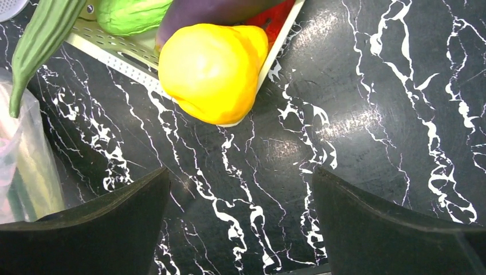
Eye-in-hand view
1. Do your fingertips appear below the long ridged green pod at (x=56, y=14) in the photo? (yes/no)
yes
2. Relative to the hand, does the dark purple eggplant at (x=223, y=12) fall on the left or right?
left
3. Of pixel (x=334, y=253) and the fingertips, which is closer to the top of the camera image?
the fingertips
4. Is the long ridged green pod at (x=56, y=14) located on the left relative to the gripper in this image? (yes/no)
yes
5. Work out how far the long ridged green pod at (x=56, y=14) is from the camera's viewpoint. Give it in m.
0.202
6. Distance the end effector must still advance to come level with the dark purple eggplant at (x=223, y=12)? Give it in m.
0.109
